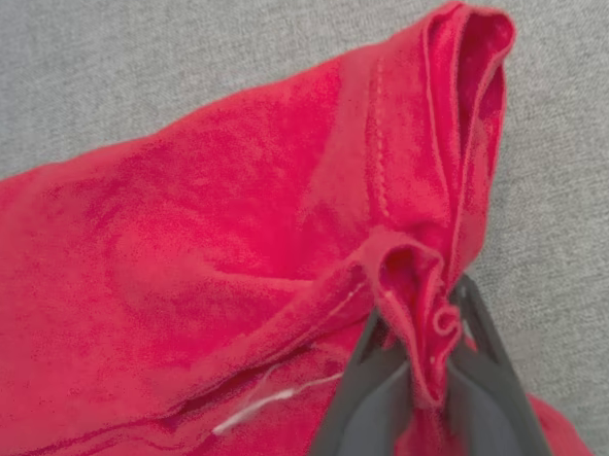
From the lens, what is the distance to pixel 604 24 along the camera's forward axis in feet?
0.452

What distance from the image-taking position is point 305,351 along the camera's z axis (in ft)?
0.437

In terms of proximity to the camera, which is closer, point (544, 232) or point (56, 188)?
point (544, 232)

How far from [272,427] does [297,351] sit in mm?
22

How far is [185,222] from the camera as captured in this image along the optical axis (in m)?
0.155

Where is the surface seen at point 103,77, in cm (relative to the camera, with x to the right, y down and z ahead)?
(-6.8, -5.2, 19.2)

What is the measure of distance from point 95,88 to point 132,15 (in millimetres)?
29

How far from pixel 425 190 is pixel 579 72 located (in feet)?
0.264

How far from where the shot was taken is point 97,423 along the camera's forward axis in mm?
153

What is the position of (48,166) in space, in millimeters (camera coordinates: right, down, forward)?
(-78, -19, 175)

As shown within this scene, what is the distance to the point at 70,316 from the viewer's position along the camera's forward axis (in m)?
0.164

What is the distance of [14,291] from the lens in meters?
0.170

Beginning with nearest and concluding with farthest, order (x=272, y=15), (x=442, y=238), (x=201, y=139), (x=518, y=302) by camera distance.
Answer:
(x=442, y=238)
(x=518, y=302)
(x=201, y=139)
(x=272, y=15)

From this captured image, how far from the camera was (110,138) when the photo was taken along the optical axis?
7.24 inches

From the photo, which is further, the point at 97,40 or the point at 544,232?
the point at 97,40

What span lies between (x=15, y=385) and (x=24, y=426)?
1.2 cm

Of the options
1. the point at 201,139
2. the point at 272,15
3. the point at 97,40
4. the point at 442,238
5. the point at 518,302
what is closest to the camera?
the point at 442,238

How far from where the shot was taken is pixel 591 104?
0.438 feet

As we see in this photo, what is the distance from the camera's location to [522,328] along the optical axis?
12.9 centimetres

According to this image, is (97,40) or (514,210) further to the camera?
(97,40)

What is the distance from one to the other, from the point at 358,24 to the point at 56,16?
0.117 metres

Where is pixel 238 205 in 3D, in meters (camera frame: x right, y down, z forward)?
(-0.018, -0.006, 0.150)

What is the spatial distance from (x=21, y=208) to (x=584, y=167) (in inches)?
6.64
